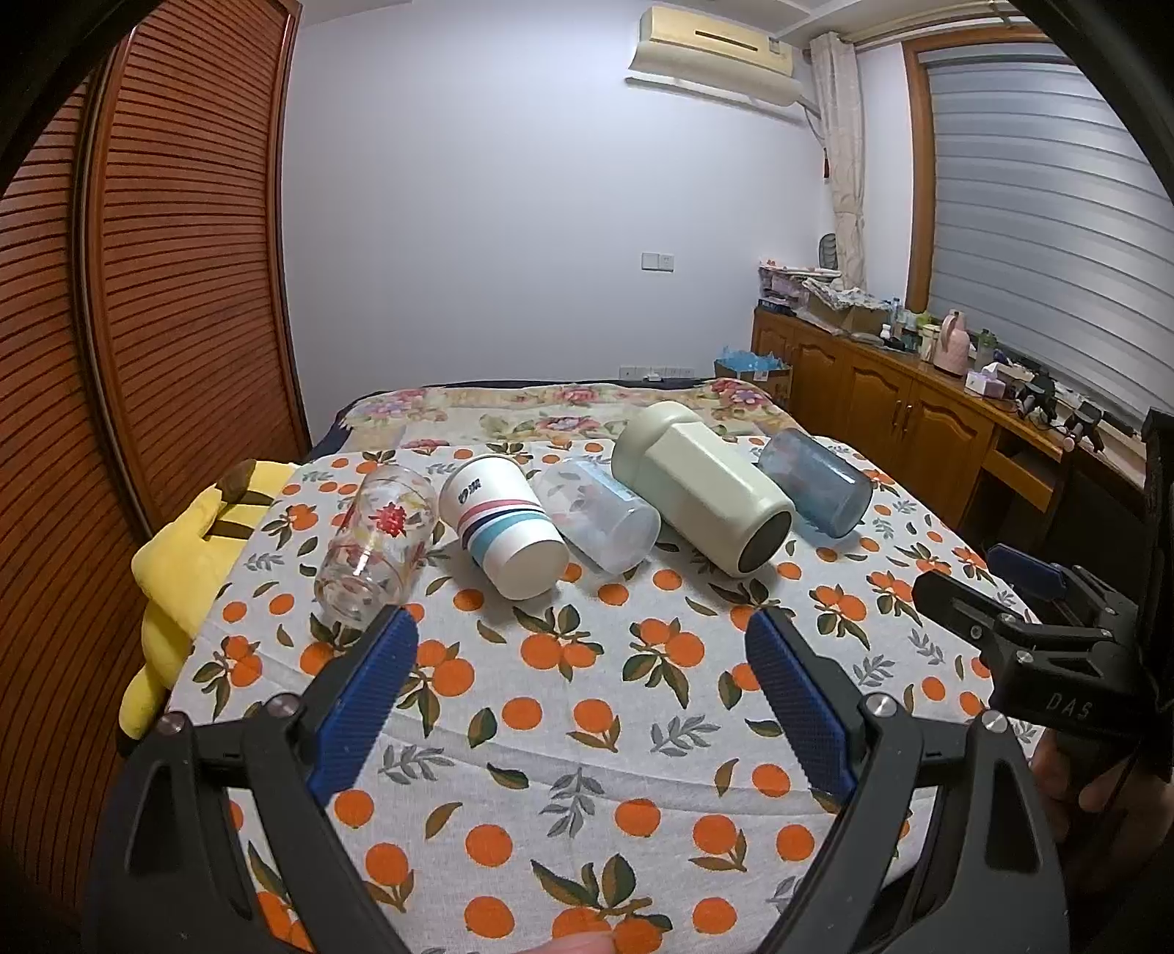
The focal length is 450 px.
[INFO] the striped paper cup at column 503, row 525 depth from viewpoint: 11 in.
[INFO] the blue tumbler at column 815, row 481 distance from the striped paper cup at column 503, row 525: 10 in.
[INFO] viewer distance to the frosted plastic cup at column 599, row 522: 12 in.
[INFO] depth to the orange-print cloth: 8 in.
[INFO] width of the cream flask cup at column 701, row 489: 3 in.
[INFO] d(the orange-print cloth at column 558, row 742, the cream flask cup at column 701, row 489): 7 in.
